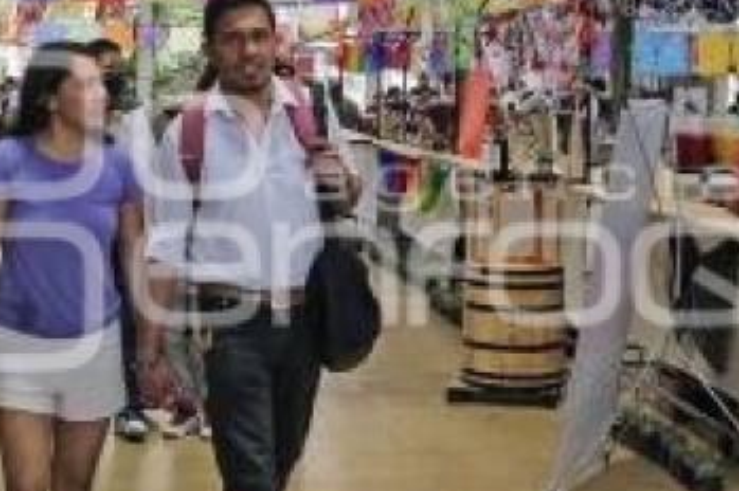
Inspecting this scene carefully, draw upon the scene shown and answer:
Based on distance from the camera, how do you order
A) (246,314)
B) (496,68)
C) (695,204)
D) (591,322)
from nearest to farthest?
(246,314) → (591,322) → (695,204) → (496,68)

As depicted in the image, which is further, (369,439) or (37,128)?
(369,439)

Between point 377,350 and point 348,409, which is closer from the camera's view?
point 348,409

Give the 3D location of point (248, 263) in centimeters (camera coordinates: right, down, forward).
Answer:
(-28, 4, 439)

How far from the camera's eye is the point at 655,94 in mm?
12619

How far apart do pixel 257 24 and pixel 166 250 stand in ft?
1.92

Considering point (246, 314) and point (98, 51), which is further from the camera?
point (98, 51)

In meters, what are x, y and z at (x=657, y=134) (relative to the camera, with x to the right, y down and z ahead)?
(1.06, -0.41, 6.87)

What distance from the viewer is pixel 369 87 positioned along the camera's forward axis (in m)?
21.7

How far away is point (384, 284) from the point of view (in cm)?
1381

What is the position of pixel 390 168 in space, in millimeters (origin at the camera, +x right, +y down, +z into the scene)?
(184, -672, 16257)

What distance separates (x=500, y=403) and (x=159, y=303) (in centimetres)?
418

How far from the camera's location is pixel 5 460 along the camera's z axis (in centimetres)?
458

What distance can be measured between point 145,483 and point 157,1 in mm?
9168

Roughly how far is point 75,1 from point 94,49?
635 inches

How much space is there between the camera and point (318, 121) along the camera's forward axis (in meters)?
4.81

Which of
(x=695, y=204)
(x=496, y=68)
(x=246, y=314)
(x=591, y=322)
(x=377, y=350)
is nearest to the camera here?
(x=246, y=314)

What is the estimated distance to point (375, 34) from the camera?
19055 mm

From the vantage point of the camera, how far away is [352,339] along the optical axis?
14.8 ft

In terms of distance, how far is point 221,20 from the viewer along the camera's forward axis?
4441 millimetres

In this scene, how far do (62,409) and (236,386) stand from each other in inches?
17.3

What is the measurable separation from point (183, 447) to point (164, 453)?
0.16 m

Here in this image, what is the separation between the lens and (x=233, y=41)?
4392 mm
